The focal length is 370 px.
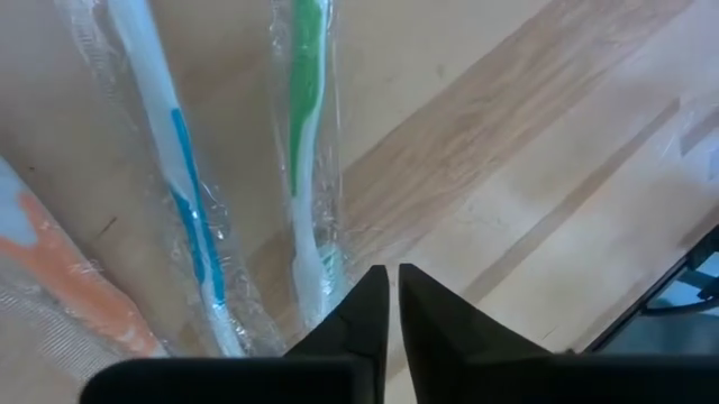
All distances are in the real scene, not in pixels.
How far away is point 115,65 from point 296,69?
44 millimetres

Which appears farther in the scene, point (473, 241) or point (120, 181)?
point (473, 241)

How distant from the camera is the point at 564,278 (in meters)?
0.21

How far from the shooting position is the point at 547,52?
0.14m

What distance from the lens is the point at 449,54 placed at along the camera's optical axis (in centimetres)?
12.2

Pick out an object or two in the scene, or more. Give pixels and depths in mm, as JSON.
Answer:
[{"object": "green toothbrush", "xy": [303, 168], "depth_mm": 115}, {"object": "blue toothbrush", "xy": [174, 180], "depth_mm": 101}]

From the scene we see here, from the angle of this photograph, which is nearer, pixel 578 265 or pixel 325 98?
pixel 325 98

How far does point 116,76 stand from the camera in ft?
0.28

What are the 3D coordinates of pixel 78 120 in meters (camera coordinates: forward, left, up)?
(0.087, 0.068, 0.020)

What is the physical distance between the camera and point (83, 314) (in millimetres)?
104

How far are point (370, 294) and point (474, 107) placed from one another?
0.288 ft

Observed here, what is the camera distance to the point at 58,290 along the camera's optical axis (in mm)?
99

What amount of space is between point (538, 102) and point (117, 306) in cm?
16.7

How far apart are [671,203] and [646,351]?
11.9cm

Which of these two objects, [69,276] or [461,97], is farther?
[461,97]

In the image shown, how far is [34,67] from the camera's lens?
0.262ft

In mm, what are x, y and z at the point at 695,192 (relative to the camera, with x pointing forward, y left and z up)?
(234, -218, 9)

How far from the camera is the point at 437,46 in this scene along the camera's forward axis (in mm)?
119
